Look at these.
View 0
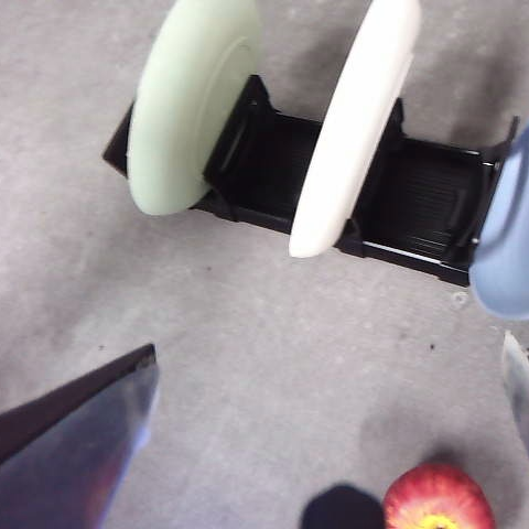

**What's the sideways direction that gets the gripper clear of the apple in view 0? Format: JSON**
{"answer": "left"}

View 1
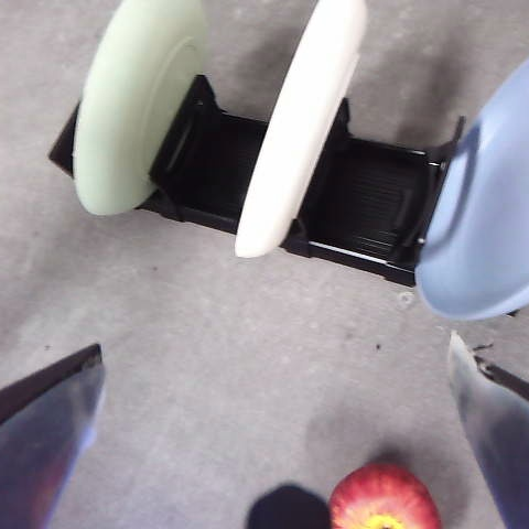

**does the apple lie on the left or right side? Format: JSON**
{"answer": "right"}

